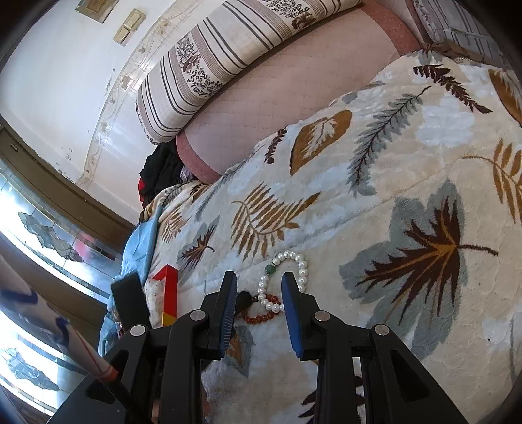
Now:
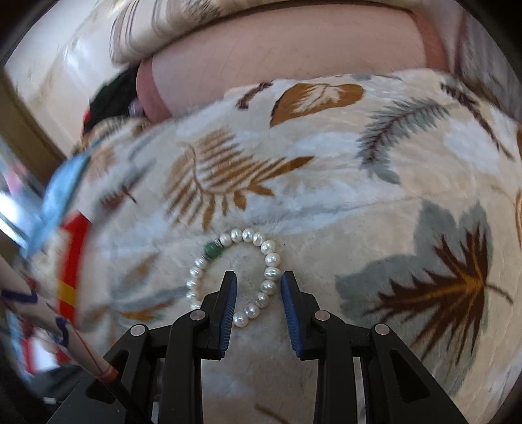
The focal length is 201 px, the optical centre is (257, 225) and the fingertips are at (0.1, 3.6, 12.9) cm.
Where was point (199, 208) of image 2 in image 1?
[257, 244]
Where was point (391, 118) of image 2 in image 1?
[372, 135]
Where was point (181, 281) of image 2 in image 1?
[255, 292]
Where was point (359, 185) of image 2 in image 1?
[348, 204]
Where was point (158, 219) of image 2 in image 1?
[233, 257]
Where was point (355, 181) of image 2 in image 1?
[345, 202]
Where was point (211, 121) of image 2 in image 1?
[251, 178]
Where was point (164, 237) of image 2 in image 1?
[240, 267]
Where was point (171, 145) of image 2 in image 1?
[227, 203]
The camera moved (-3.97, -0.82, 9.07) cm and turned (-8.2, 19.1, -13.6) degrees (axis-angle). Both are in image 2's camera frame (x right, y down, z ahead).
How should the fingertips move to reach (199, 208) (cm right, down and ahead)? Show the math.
Same point in image 1: (257, 244)
Lens distortion: too large to triangulate
Depth ≈ 17.5 cm
Right of the camera ≈ -5.2 cm
Down from the camera ≈ -1.6 cm
Offset = (right, down, depth) − fingertips = (-5.2, -1.6, 17.5) − (0.1, 3.6, 12.9) = (-5.3, -5.2, 4.6) cm
If I closed now, would that point be between the fingertips? no
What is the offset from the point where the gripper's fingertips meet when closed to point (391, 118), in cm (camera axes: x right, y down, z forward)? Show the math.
Same point in image 1: (372, 135)
Lens distortion: too large to triangulate
Depth ≈ 16.3 cm
Right of the camera ≈ 15.0 cm
Down from the camera ≈ -12.0 cm
Offset = (right, down, depth) − fingertips = (15.0, -12.0, 16.3) − (0.1, 3.6, 12.9) = (14.9, -15.6, 3.4) cm
If I closed now, would that point be between the fingertips? no
